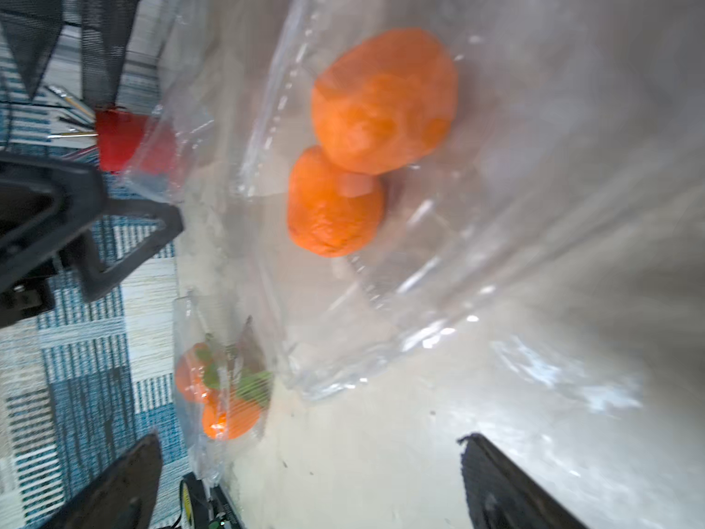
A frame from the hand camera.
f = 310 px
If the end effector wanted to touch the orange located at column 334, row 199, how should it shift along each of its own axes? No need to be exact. Right 1 centimetre, up 5 centimetres, forward 9 centimetres.
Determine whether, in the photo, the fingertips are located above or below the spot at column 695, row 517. The fingertips appear above the spot at column 695, row 517 in the photo.
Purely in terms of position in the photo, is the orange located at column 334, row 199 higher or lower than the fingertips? The orange located at column 334, row 199 is higher in the photo.
